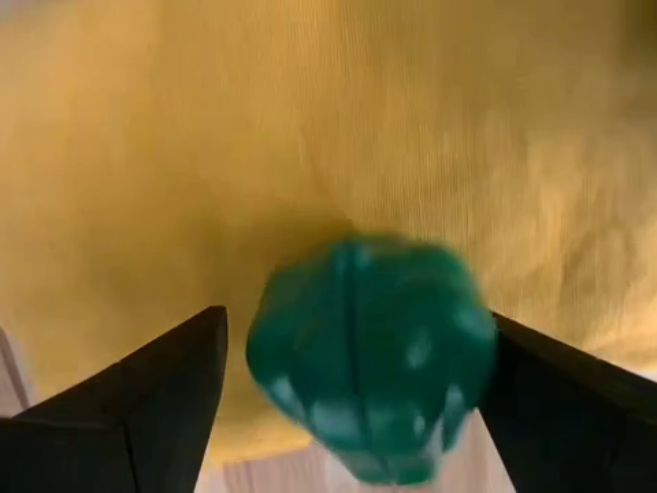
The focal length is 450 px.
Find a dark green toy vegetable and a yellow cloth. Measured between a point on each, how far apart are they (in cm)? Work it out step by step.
Dark green toy vegetable: pixel (368, 358), depth ≈ 7.6 cm
Yellow cloth: pixel (311, 152), depth ≈ 9.7 cm
Offset across the image ≈ 4.1 cm
Depth offset = 9.7 - 7.6 = 2.1 cm
Distance = sqrt(offset across the image^2 + depth offset^2) = sqrt(4.1^2 + 2.1^2) = 4.6 cm
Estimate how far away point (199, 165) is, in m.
0.101
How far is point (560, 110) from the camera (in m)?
0.097
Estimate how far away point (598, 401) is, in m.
0.061
